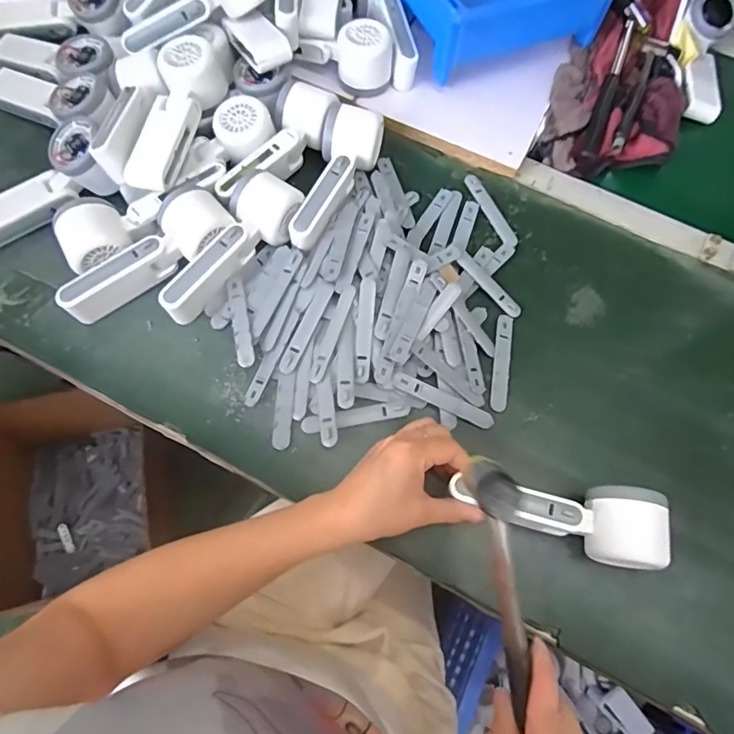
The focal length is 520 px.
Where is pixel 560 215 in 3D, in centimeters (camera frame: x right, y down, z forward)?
(20.7, -16.1, 55.1)

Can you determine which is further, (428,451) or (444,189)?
(444,189)

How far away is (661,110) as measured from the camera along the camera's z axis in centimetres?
58.3

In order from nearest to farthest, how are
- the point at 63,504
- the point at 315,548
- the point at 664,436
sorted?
1. the point at 315,548
2. the point at 664,436
3. the point at 63,504

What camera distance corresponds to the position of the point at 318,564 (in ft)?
1.625

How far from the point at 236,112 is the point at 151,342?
0.805 ft

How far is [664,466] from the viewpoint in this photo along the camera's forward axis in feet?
1.477

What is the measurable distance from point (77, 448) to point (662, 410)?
1103 millimetres

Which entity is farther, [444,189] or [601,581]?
[444,189]

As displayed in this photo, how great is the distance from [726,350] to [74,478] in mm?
1144

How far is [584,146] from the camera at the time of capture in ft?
1.866

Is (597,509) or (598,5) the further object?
(598,5)

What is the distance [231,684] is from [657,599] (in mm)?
331

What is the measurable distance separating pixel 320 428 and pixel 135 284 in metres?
0.222

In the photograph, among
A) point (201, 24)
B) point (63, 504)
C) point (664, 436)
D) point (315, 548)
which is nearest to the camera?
point (315, 548)

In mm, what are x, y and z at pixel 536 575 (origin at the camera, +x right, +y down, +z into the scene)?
(134, 165, 410)

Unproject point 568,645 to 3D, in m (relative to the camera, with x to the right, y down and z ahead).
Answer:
(0.155, 0.214, 0.397)

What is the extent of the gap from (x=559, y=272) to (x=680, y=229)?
0.495 feet

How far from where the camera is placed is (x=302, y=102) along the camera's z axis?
1.753ft

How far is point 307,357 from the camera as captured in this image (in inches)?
18.46

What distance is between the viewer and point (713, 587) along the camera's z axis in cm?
41.3

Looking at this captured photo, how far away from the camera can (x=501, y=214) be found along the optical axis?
548 millimetres

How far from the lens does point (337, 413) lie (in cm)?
44.9
